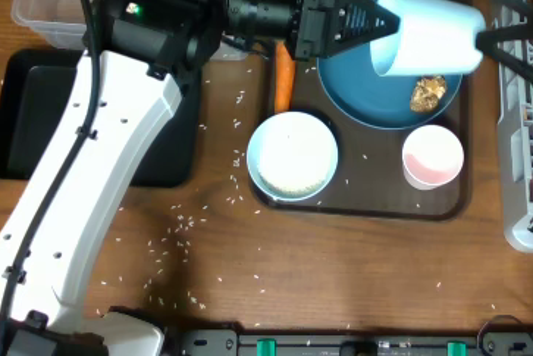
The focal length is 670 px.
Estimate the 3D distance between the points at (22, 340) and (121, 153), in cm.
12.4
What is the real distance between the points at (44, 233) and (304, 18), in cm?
24.3
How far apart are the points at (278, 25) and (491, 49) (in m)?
0.176
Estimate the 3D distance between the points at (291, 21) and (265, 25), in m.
0.022
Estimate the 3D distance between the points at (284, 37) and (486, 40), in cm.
16.7
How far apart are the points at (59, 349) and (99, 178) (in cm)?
10.3
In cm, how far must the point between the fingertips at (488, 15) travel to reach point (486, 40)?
4.5
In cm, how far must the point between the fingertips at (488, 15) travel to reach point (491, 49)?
4.7
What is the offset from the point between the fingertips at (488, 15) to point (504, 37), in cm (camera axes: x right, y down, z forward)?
0.1, 2.3, -4.6
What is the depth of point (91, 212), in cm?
42.7
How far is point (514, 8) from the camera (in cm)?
61.7
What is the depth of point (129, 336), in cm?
61.1
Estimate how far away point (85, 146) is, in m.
0.435
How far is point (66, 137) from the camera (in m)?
0.439
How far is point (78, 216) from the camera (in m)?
0.420
